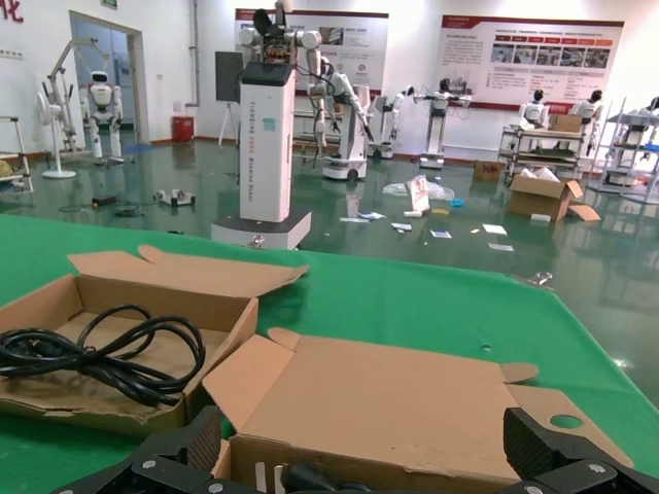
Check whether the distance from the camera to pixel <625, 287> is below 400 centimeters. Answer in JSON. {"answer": true}
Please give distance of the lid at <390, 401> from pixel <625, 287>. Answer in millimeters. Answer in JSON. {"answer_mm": 3131}
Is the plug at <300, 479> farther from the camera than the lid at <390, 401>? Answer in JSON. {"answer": false}
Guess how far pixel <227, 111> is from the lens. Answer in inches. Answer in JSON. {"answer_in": 275.7}
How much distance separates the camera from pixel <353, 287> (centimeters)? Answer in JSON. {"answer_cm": 66.3}
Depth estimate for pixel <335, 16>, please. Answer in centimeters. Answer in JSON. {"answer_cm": 646.0}
